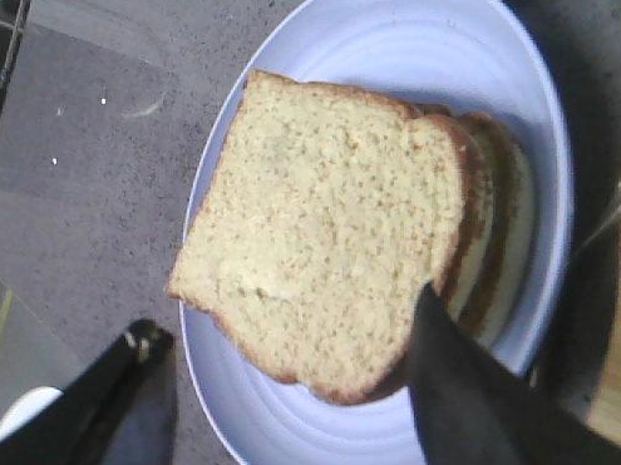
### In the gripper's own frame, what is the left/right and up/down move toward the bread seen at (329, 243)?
1.6 centimetres right and 2.5 centimetres down

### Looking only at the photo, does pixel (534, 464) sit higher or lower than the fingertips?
lower

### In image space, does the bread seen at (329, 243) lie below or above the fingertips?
above

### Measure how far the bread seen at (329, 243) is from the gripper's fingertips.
10.8 centimetres

